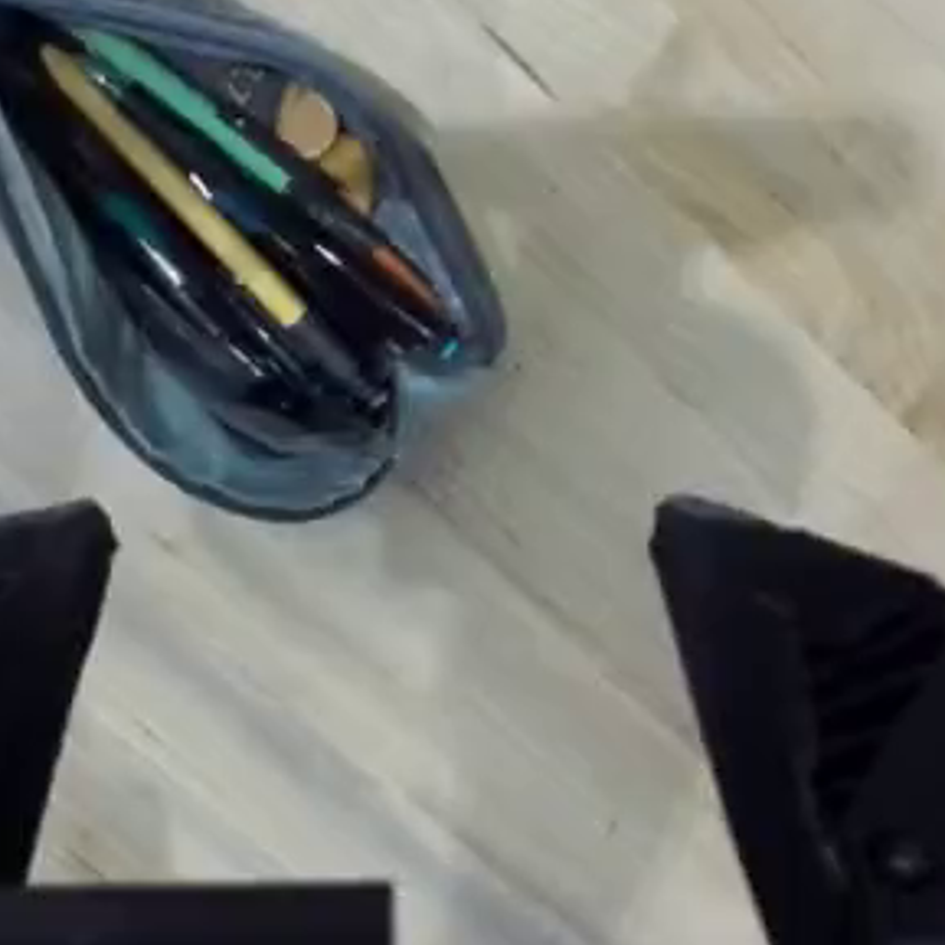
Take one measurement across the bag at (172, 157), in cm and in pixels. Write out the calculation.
Actual size ≈ 10.3 cm
Opposite edges: (18, 254), (337, 54)
Size in the image = √((337 − 18)² + (254 − 54)²) = 377 px
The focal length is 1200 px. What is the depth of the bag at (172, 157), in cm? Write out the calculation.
Depth = focal length × actual size / size in the image = 1200 × 10.3 / 377 = 32.8 cm
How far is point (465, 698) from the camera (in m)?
0.449
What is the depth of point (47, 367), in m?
0.427
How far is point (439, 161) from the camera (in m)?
0.405
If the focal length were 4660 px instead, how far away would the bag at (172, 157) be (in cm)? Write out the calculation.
Depth = focal length × actual size / size in the image = 4660 × 10.3 / 377 = 127.3 cm
